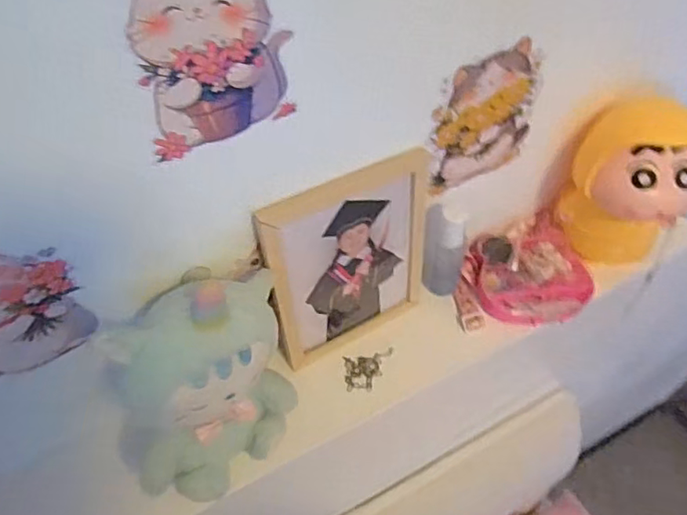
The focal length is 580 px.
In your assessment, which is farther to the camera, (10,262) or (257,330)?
(257,330)

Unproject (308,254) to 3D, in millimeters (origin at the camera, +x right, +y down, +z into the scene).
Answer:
(-33, -3, 545)

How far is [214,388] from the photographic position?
0.467 m

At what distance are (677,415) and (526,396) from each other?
107.9 centimetres

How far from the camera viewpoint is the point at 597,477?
1.773 meters

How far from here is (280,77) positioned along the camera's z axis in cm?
41.1

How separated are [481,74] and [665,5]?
74.7 cm

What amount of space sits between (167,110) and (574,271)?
516 millimetres

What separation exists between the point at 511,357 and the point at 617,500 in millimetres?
1189

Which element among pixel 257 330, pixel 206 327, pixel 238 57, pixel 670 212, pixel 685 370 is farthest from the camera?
pixel 685 370

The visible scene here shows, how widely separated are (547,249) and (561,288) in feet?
0.165

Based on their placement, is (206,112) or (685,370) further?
(685,370)

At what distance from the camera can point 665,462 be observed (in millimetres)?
1706

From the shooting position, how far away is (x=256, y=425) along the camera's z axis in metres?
0.546

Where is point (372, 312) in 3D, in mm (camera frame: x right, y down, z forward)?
(34, 63, 666)

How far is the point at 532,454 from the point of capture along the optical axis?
94.7 cm

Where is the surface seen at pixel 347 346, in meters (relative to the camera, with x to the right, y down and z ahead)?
(0.005, 0.102, 0.661)

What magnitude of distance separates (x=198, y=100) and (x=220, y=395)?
237 mm

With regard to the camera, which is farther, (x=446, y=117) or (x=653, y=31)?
(x=653, y=31)

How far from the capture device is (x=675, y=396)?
5.543ft

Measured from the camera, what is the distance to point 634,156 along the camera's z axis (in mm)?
595

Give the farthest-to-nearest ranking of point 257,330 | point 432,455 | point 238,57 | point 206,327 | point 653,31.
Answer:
point 653,31 → point 432,455 → point 257,330 → point 206,327 → point 238,57

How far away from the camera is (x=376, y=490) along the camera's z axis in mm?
841
